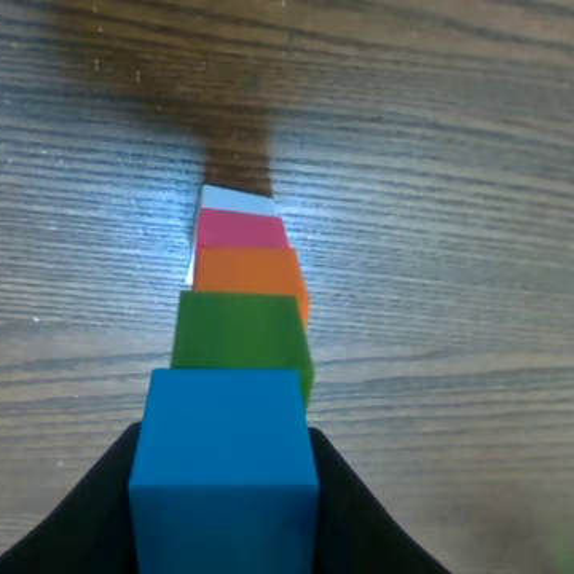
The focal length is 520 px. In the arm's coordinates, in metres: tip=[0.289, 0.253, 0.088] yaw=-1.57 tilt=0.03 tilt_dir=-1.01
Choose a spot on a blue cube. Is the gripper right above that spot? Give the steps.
Blue cube: pixel (222, 439)
Where the gripper would land: (230, 452)
Error right in the picture ≈ -0.001 m
Error up in the picture ≈ 0.017 m
Picture right, in the arm's axes = (cos(yaw), sin(yaw)) = (cos(-1.57), sin(-1.57)) = (0.001, -1.000)
Picture up, in the arm's axes = (-sin(yaw), cos(yaw)) = (1.000, 0.001)
Move = error right × picture right + error up × picture up = -0.001 × (0.001, -1.000) + 0.017 × (1.000, 0.001) = (0.017, 0.001) m
New position = tip + move = (0.289, 0.253) + (0.017, 0.001) = (0.306, 0.254) m
Distance to move = √(0.017² + 0.001²) = 0.017 m
Lined up (within 0.02 m)? 0.017 < 0.02, so yes
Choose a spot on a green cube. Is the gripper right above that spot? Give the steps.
Green cube: pixel (239, 334)
Where the gripper would land: (230, 452)
Error right in the picture ≈ 0.002 m
Error up in the picture ≈ 0.018 m
Picture right, in the arm's axes = (cos(yaw), sin(yaw)) = (cos(-1.57), sin(-1.57)) = (0.001, -1.000)
Picture up, in the arm's axes = (-sin(yaw), cos(yaw)) = (1.000, 0.001)
Move = error right × picture right + error up × picture up = 0.002 × (0.001, -1.000) + 0.018 × (1.000, 0.001) = (0.018, -0.002) m
New position = tip + move = (0.289, 0.253) + (0.018, -0.002) = (0.307, 0.251) m
Distance to move = √(0.018² + (-0.002)²) = 0.018 m
Lined up (within 0.02 m)? 0.018 < 0.02, so yes
